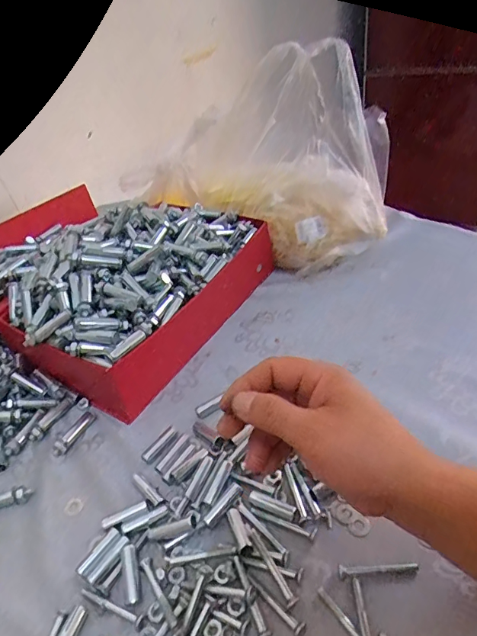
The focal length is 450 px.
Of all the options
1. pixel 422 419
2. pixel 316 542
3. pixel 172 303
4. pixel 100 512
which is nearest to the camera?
pixel 316 542

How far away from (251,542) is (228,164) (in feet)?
1.73

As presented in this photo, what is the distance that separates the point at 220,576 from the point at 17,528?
18.4cm

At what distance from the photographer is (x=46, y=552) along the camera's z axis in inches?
14.45

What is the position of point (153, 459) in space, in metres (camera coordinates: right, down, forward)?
(-0.078, 0.130, 0.418)

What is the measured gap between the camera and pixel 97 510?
0.39 meters

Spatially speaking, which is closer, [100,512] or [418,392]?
[100,512]

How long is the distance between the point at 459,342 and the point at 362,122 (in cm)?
30.0

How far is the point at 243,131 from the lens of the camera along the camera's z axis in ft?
2.08

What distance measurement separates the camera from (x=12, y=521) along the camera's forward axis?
393 mm

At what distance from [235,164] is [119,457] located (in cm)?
44.6

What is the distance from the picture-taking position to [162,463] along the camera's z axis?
1.354 feet

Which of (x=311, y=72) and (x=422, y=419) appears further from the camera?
(x=311, y=72)

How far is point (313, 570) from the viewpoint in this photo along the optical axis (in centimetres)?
33.4

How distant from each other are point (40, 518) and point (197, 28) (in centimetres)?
108.1

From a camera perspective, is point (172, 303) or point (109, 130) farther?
point (109, 130)

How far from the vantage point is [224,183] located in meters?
0.70

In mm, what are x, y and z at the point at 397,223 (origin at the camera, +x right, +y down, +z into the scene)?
(234, -140, 667)

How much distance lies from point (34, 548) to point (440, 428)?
0.36m

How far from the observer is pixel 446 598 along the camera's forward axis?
0.31 metres

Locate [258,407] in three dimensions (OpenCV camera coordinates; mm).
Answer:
(13, 58, 291)

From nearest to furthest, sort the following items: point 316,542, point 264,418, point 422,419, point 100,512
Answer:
point 264,418
point 316,542
point 100,512
point 422,419

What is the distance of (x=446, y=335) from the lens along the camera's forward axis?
19.38 inches
